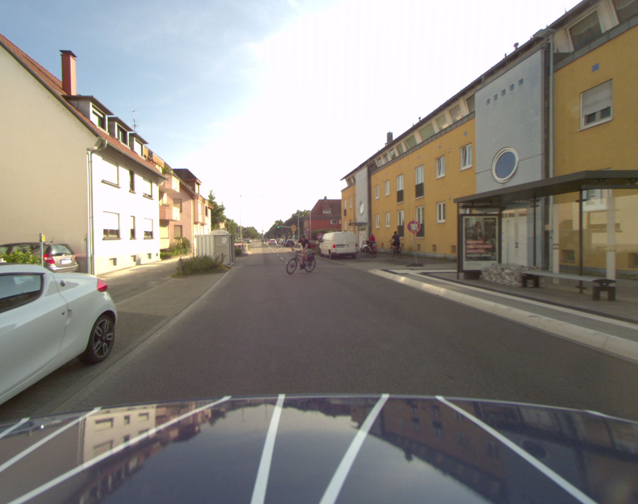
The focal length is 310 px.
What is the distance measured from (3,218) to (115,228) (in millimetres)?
4308

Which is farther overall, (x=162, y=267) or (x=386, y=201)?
(x=386, y=201)

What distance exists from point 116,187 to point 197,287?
8.39m

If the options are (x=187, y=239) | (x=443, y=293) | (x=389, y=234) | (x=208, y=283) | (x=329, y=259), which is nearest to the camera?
(x=443, y=293)

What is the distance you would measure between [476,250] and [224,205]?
146 ft

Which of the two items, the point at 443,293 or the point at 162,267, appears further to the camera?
the point at 162,267

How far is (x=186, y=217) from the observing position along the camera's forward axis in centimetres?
3101

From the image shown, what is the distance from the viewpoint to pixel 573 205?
39.1 feet

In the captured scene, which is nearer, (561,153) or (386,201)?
(561,153)

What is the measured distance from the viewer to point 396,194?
2579cm

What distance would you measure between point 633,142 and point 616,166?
0.74 metres

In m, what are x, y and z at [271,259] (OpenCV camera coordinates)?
(-3.87, 0.56, 24.10)

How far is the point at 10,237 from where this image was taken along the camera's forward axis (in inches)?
458

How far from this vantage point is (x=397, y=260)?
783 inches

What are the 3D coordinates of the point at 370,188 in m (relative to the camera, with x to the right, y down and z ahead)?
(4.97, -6.36, 31.28)

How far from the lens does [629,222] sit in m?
10.4

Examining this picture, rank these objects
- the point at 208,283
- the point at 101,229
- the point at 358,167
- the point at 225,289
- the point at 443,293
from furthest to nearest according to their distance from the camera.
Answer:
the point at 358,167 → the point at 101,229 → the point at 208,283 → the point at 225,289 → the point at 443,293

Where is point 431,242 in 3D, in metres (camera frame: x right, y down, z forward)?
(7.17, -0.67, 21.01)

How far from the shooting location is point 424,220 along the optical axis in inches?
854

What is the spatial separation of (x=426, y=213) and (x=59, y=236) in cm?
2061

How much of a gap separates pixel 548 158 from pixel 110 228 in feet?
63.2

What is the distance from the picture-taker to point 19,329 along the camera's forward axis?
251 centimetres

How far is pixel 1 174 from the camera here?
37.5 feet
